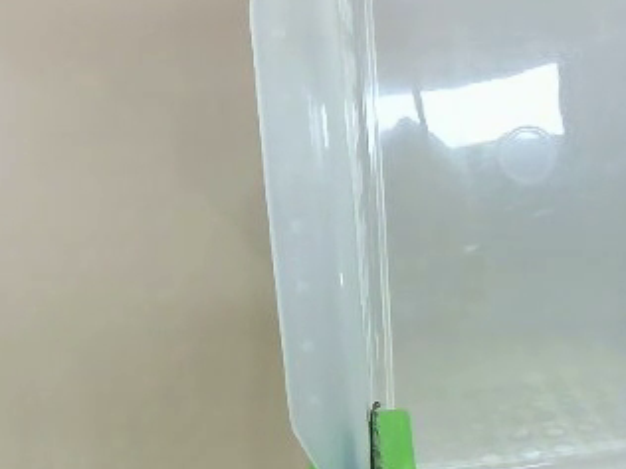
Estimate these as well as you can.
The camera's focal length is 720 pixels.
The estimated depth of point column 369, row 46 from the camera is 202 mm.
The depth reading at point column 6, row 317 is 260 mm.
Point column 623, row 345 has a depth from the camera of 221 mm.
